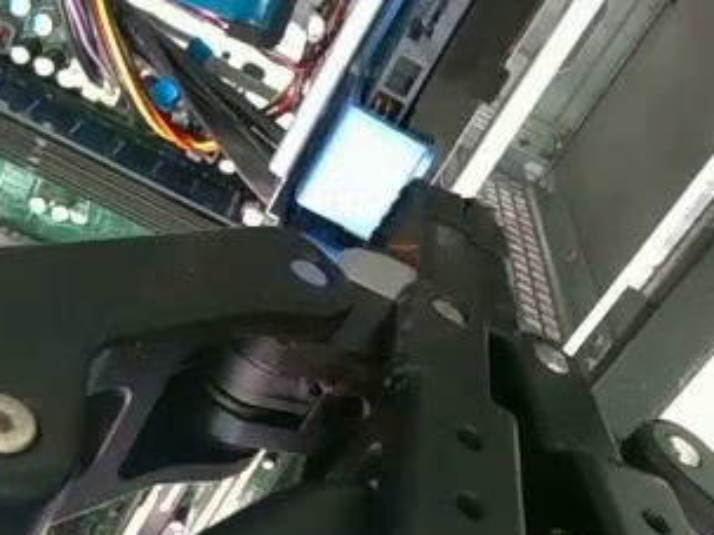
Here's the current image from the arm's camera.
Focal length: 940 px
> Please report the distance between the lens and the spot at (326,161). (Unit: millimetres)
Depth: 206 mm.
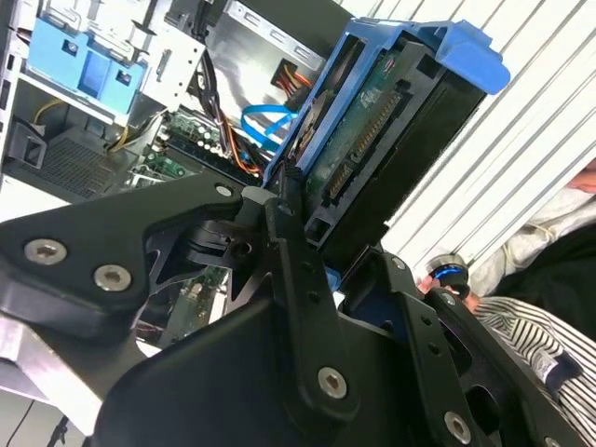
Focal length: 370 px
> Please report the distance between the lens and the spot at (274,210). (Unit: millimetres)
Depth: 113 mm.
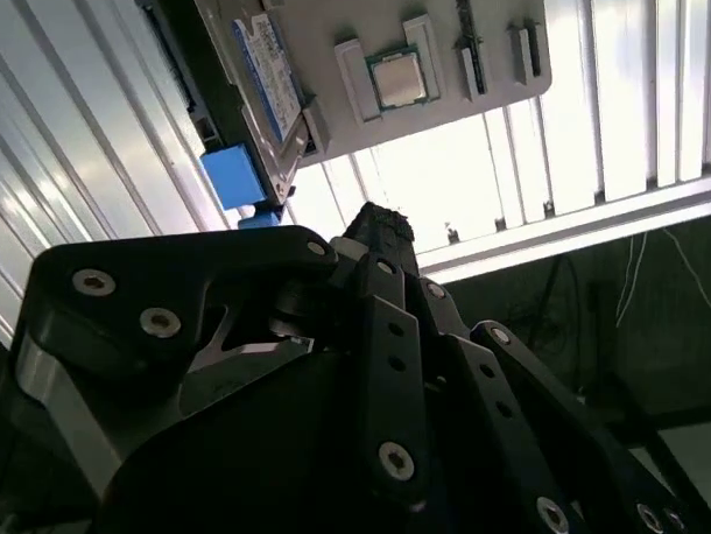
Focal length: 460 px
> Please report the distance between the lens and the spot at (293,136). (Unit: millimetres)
Depth: 261 mm.
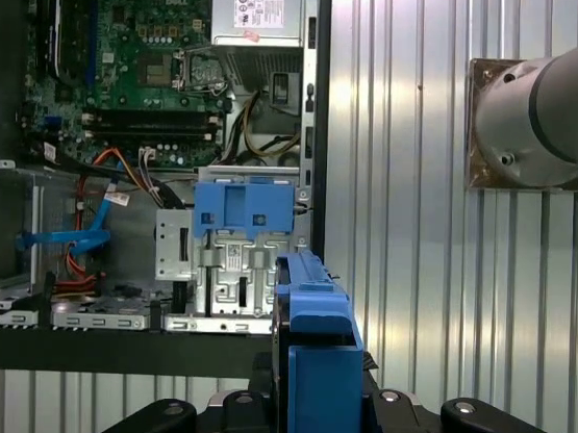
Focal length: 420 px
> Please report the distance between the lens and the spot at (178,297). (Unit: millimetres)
Depth: 369 mm.
